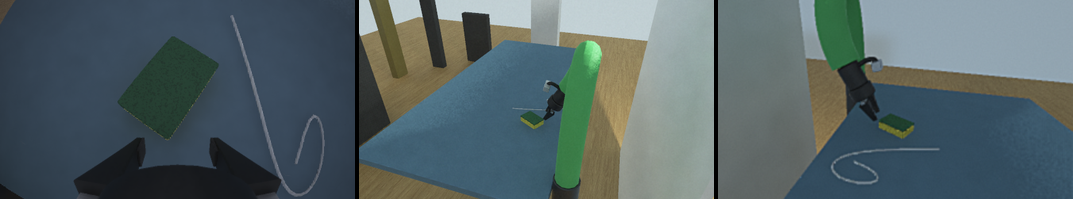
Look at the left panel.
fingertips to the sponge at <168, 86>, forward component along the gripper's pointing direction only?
Around 4cm forward.

